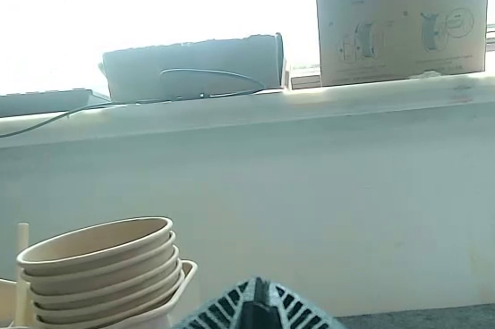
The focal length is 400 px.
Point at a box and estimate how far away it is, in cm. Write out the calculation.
Position in the image: (375, 38)
Endpoints: (320, 41), (485, 41)
Size in the image = 485 - 320 = 165 px
Actual size ~ 18.7 cm
Depth = focal length * actual size / size in the image = 400 * 18.7 / 165 = 45.3 cm
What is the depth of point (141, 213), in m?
0.48
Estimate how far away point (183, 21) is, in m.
0.77
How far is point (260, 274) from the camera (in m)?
0.50
